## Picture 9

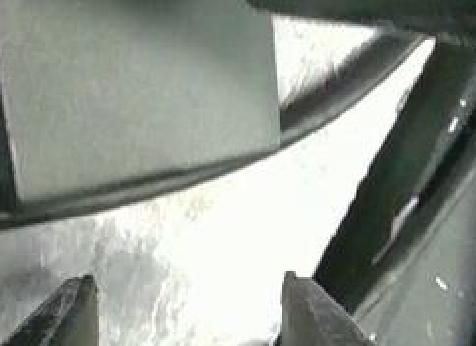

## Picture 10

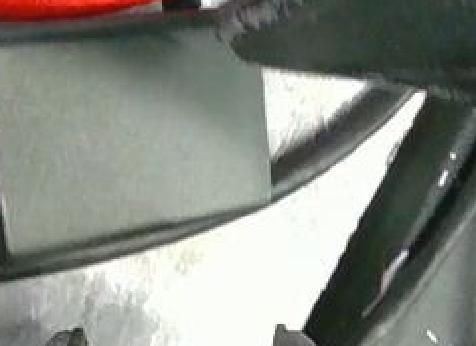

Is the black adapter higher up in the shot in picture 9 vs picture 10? Yes
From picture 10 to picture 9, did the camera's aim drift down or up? Down
